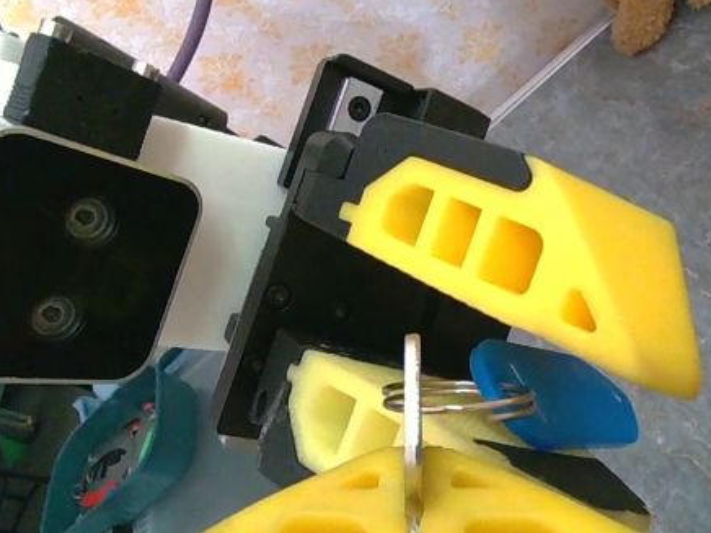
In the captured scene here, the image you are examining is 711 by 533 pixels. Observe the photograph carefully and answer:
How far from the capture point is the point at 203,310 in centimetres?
16.0

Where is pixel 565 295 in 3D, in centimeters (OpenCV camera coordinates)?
(3.0, 0.4, 9.0)

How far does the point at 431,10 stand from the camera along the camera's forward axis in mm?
661

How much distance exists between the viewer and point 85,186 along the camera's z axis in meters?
0.116

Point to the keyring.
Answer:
(553, 406)

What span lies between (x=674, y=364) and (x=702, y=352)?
377mm

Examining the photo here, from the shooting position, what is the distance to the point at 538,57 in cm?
71.7

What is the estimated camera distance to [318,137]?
145mm

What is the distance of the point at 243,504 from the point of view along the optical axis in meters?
0.689

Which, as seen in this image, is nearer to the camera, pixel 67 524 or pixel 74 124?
pixel 74 124

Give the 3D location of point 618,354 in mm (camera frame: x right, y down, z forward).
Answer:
(35, 12, 83)

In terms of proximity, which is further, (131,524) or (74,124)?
(131,524)

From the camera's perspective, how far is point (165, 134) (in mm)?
147

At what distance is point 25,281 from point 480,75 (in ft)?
2.226

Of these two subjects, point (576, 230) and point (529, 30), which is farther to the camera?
point (529, 30)

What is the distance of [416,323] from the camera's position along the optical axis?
0.163 m

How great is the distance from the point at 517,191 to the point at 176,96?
13.3 cm

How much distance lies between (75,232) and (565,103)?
573mm
